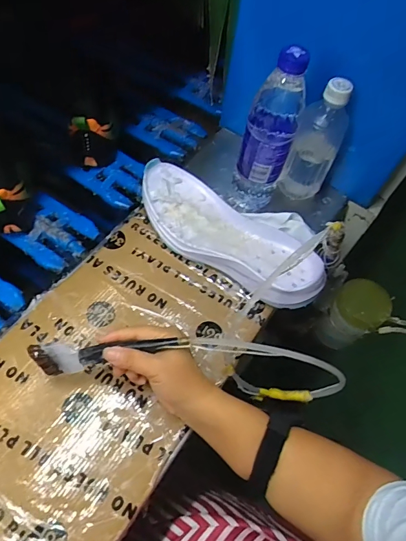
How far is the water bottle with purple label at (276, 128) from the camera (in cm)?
51.0
